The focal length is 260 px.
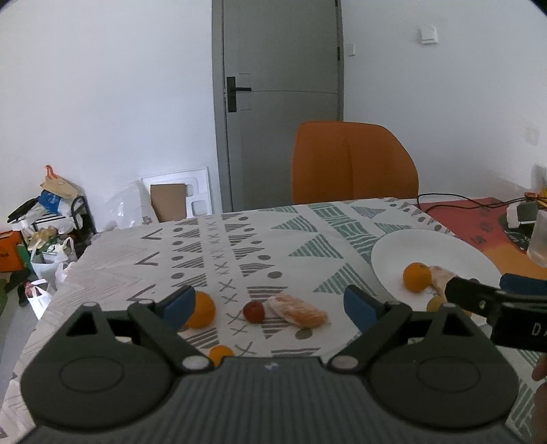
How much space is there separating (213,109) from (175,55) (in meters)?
0.454

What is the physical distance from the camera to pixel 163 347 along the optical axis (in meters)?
0.064

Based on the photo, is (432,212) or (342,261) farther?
(432,212)

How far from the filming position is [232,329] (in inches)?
9.94

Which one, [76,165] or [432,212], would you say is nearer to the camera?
[432,212]

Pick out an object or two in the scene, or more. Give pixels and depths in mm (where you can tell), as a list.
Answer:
- white plate (434,246): 333 mm
- grey door (280,102): 1514 mm
- small red fruit (254,311): 257 mm
- small orange fruit (221,354)
- orange chair (352,164): 801 mm

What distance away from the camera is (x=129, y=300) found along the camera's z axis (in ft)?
0.920

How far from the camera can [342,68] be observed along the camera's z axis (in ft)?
4.801

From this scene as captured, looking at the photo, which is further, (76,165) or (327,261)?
(76,165)

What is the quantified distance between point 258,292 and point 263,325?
5.1 centimetres

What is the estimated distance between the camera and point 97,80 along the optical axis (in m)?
1.141

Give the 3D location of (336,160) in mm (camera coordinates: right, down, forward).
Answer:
(207, -213, 767)

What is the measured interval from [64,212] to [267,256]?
1577 millimetres

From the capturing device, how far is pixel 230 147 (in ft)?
5.155

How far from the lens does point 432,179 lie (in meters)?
0.976

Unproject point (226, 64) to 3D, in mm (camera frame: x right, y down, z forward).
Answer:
(-274, -1011, 1322)

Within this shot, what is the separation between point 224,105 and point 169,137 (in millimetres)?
401

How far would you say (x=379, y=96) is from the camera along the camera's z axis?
3.970 ft
